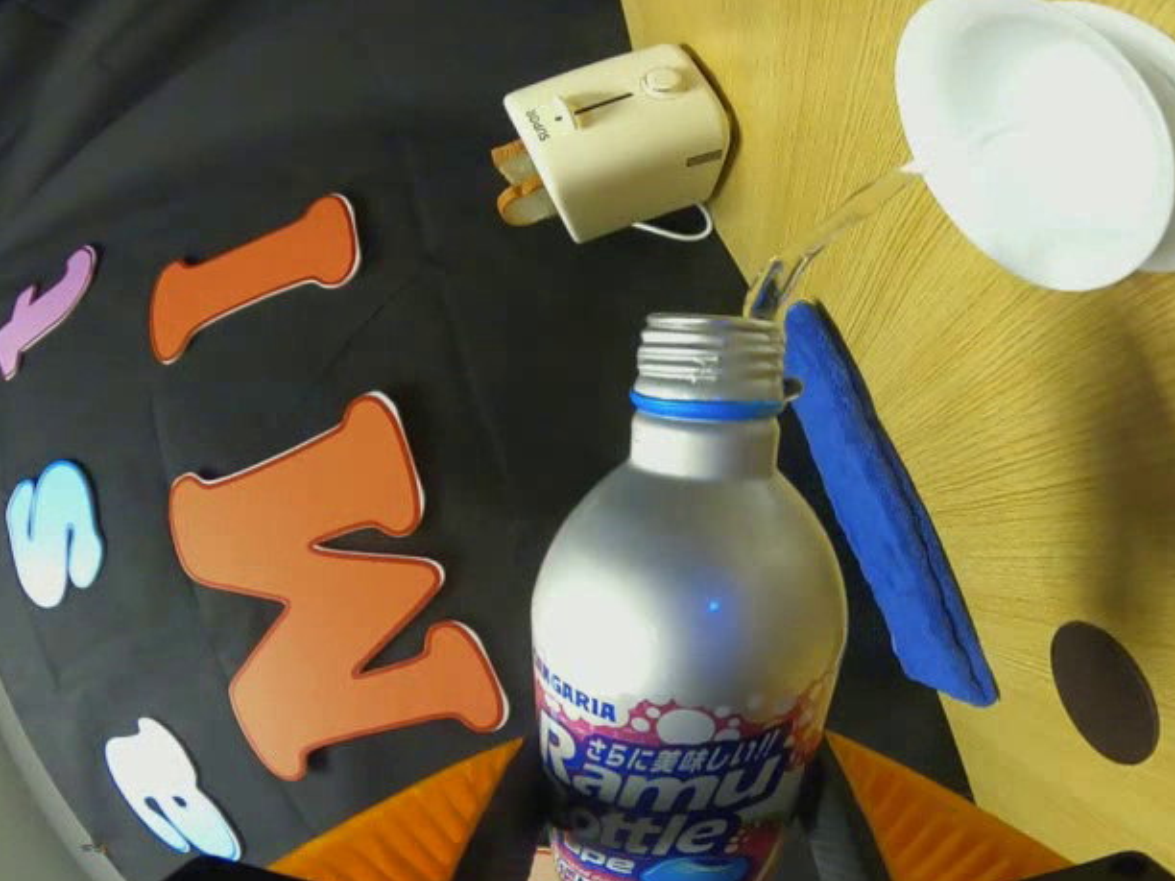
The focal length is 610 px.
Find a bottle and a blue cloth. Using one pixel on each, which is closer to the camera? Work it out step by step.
Bottle: at (690, 601), depth: about 8.9 cm
Blue cloth: at (868, 486), depth: about 42.3 cm
Comparison: 8.9 < 42.3
Closer: bottle
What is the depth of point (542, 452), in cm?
56.8
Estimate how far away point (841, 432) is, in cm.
43.5
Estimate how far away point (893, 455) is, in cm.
41.5
